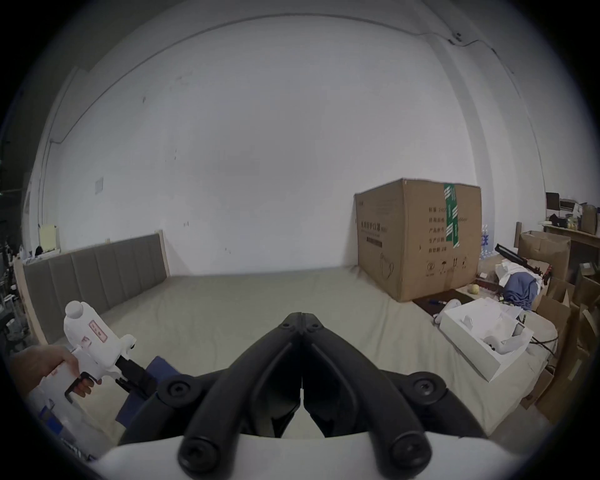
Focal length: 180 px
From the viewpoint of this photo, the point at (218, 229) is 47.3 in away.
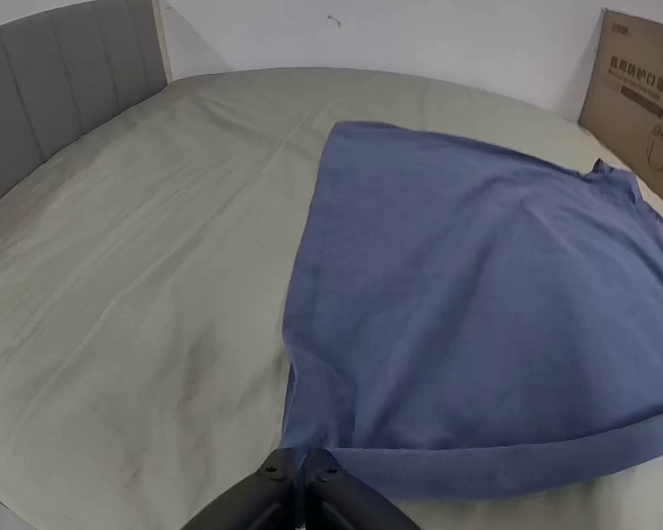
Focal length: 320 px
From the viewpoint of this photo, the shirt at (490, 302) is 8.7 in away.
